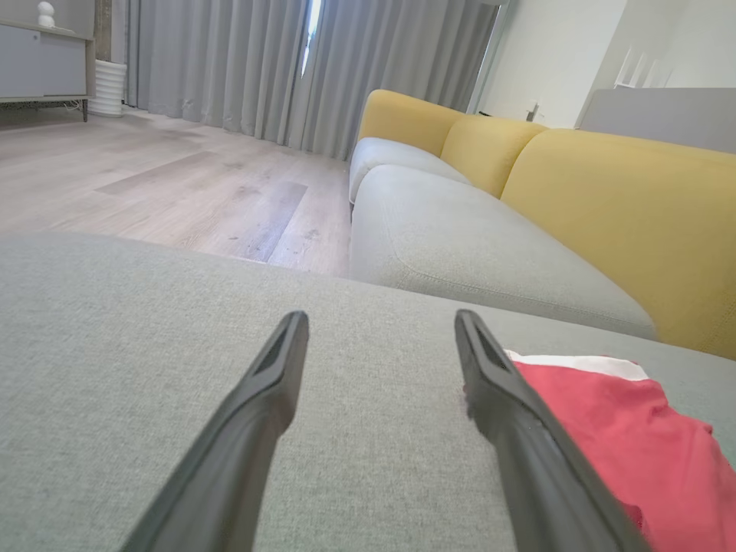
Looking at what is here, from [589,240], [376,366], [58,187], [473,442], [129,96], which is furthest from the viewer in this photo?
[129,96]

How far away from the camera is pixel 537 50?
88.85 inches

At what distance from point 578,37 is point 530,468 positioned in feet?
7.832

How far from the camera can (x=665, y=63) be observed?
1.573 meters

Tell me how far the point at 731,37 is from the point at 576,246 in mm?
1097

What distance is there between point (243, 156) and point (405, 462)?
2.704m

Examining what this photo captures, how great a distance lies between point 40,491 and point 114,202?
148.9cm

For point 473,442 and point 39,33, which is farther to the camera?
point 39,33

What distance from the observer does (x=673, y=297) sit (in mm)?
732

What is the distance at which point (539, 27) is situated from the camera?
228.9cm

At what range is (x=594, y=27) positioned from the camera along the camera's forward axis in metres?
1.724

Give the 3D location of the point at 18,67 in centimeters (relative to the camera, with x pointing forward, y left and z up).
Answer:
(175.1, 164.4, 98.0)

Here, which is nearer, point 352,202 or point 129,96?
point 352,202

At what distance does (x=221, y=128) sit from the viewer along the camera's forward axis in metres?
3.369

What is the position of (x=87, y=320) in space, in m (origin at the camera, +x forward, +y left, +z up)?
(0.256, 0.192, -0.030)

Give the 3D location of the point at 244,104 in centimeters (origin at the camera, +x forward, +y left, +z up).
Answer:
(331.8, 106.3, 148.2)

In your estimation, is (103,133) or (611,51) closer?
(611,51)

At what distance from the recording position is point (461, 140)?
2329 mm

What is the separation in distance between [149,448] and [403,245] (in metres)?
0.566

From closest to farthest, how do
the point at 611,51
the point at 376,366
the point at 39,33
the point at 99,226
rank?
1. the point at 376,366
2. the point at 99,226
3. the point at 611,51
4. the point at 39,33

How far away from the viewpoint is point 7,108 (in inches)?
85.02

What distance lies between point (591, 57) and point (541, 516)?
2.194 metres

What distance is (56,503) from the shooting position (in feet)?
0.490
